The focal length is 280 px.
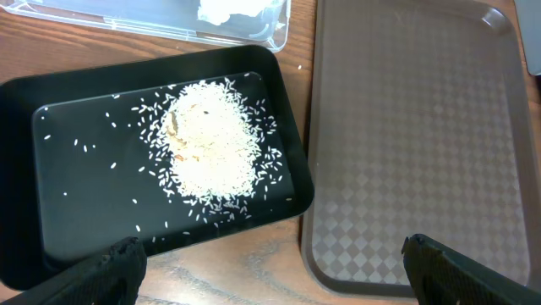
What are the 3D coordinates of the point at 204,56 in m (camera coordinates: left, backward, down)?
(0.072, -0.289, -0.102)

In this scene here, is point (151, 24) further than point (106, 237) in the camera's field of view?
Yes

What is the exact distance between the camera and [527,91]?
0.391m

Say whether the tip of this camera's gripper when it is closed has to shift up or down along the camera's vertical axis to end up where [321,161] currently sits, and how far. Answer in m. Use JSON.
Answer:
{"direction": "up", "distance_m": 0.024}

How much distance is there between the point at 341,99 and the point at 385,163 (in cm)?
9.4

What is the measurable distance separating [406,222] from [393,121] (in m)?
0.123

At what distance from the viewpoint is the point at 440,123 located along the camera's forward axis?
0.355m

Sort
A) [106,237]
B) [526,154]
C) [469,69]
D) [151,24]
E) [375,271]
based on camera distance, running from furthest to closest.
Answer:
1. [469,69]
2. [526,154]
3. [151,24]
4. [375,271]
5. [106,237]

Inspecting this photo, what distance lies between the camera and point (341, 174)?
316mm

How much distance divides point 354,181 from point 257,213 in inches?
4.62

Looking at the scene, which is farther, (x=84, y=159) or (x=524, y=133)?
(x=524, y=133)

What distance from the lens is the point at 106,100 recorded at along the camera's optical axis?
29.5cm

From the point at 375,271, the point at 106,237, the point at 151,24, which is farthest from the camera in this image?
the point at 151,24

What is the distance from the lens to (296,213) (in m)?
0.271

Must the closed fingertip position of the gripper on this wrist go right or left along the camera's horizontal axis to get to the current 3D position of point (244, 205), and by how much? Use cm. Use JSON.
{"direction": "left", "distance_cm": 2.9}

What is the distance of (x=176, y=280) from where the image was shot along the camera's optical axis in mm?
267

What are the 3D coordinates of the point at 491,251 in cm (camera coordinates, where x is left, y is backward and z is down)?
(-25.9, -32.1, 11.6)

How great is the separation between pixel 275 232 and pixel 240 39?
0.230 meters

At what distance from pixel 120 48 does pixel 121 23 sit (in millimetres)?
31

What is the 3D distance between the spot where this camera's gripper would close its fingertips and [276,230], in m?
0.204

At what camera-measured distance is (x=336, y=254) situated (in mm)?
294

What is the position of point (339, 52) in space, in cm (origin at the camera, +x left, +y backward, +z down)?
(-8.7, -35.7, -13.0)

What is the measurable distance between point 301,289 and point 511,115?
1.205 feet

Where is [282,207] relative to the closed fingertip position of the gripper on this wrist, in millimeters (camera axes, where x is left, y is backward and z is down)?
(-12, -202, 26)

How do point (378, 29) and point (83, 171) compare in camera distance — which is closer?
point (83, 171)

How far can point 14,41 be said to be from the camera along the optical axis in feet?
0.981

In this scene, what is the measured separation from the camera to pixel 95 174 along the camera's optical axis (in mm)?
275
